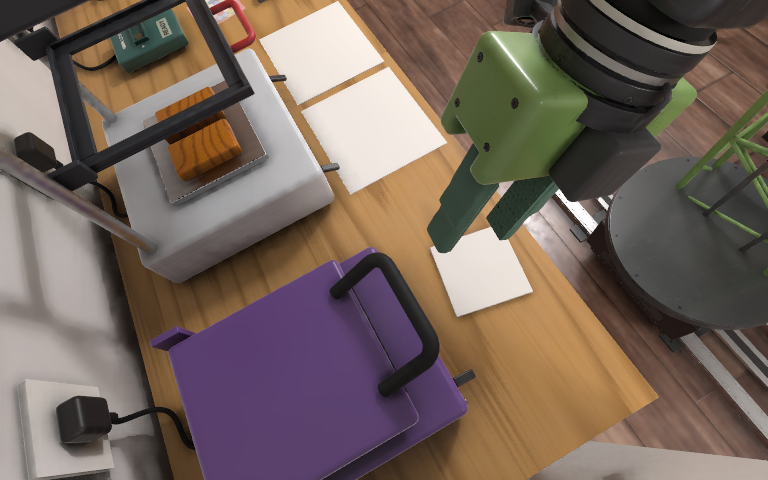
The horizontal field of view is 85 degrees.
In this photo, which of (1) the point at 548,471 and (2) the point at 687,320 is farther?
(2) the point at 687,320

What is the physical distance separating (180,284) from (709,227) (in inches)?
50.03

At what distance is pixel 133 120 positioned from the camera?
586 millimetres

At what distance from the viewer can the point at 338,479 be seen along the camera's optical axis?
0.383 m

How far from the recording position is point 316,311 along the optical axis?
402mm

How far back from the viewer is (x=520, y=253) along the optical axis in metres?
0.518

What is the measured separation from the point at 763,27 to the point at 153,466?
7.860 feet

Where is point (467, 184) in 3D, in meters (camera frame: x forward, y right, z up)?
(0.240, 0.048, 0.032)

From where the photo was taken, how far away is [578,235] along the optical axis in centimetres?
141.7

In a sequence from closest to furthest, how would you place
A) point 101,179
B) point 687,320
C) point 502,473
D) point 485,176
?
point 485,176
point 502,473
point 101,179
point 687,320

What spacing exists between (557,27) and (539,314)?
370 millimetres

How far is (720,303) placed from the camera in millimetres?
1042

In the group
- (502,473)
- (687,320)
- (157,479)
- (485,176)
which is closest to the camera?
(485,176)

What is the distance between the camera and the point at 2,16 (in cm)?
25.1

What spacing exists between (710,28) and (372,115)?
0.514m

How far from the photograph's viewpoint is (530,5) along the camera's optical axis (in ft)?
0.774

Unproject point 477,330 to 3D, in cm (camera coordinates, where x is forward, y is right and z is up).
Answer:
(48.8, 10.8, -10.5)

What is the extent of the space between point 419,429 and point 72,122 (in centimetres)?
45.4

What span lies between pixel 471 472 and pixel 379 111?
0.487m

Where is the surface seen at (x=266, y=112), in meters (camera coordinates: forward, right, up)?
(0.559, -0.156, 0.169)

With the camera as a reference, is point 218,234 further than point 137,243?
Yes

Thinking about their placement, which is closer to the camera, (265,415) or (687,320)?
(265,415)

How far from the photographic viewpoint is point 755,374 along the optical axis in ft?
3.860
